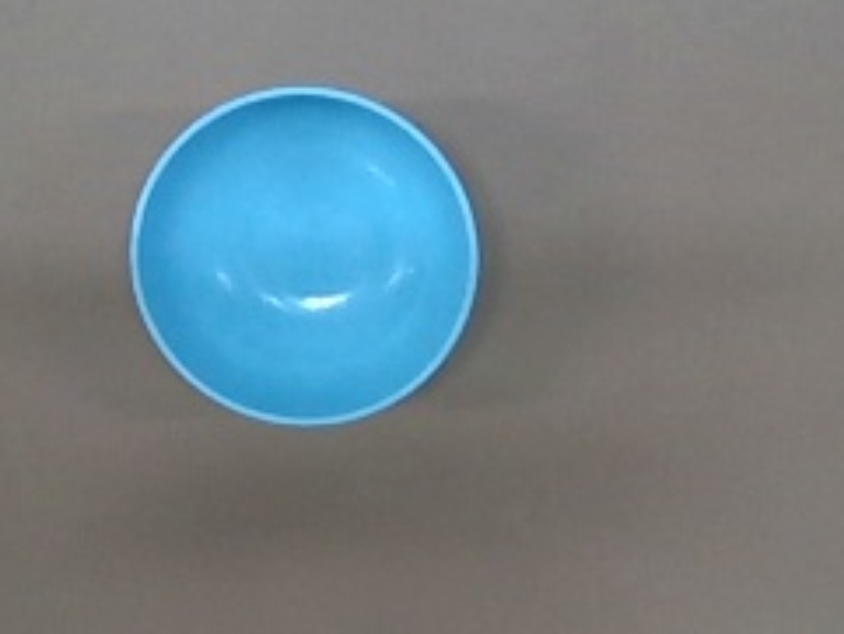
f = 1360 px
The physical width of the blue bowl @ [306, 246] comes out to 136 millimetres.
